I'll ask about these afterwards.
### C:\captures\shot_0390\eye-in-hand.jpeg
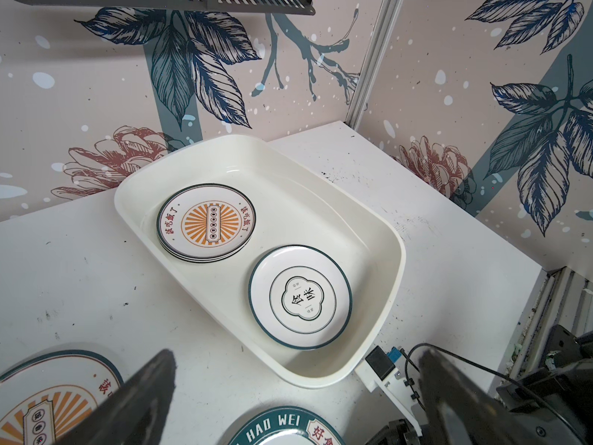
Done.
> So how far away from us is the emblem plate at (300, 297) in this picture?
approximately 17.5 inches
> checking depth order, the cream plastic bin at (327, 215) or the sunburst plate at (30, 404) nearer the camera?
the sunburst plate
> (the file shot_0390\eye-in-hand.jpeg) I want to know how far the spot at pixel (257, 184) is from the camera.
approximately 23.7 inches
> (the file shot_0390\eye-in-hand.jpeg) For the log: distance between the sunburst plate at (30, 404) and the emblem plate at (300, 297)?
approximately 14.3 inches
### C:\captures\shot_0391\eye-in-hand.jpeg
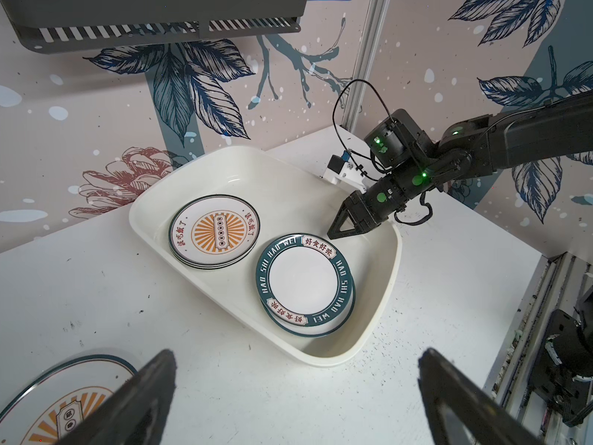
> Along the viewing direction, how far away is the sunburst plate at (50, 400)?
approximately 13.3 inches
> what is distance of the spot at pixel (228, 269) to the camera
approximately 19.4 inches
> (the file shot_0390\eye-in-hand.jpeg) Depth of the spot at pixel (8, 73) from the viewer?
approximately 13.9 inches
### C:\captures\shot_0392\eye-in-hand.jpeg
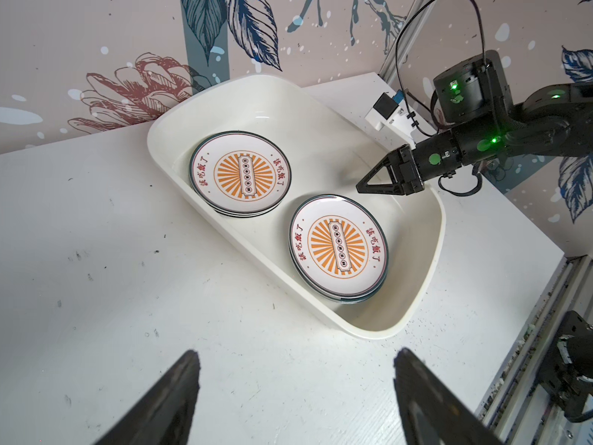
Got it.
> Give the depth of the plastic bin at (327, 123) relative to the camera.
approximately 20.0 inches
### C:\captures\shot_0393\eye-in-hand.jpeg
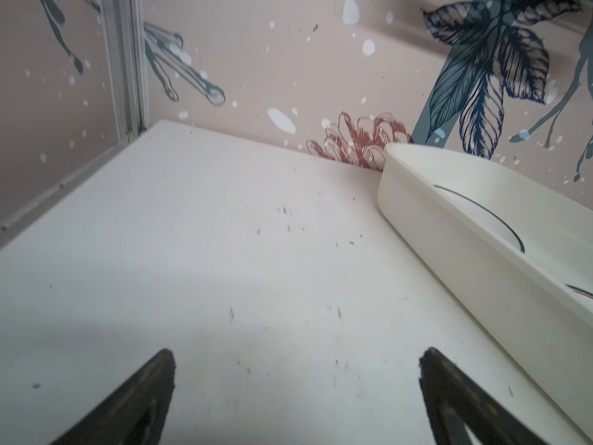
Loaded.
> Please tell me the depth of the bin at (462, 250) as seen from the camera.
approximately 10.4 inches
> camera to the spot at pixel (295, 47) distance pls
approximately 17.2 inches
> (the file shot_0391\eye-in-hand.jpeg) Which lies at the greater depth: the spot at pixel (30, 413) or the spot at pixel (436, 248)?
the spot at pixel (436, 248)
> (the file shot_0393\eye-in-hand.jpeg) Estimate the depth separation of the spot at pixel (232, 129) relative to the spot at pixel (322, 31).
approximately 2.9 inches
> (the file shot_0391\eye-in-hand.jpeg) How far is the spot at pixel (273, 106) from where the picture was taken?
approximately 28.3 inches
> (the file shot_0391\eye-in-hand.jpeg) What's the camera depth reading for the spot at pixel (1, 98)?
approximately 14.6 inches
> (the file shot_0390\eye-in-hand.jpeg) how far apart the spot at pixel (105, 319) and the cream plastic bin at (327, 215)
approximately 16.5 inches
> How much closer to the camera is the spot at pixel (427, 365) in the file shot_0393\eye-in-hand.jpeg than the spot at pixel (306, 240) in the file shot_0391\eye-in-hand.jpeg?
17.2 inches
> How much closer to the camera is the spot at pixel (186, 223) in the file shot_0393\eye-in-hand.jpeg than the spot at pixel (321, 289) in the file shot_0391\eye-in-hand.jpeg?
8.1 inches
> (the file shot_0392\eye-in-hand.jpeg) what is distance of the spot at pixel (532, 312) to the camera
approximately 19.7 inches
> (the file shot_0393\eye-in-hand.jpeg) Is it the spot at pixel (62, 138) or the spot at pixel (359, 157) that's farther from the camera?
the spot at pixel (359, 157)
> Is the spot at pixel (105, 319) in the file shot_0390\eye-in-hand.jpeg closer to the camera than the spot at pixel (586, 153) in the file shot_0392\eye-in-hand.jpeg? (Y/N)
N
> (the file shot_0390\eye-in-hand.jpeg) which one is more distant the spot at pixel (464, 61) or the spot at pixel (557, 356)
the spot at pixel (464, 61)
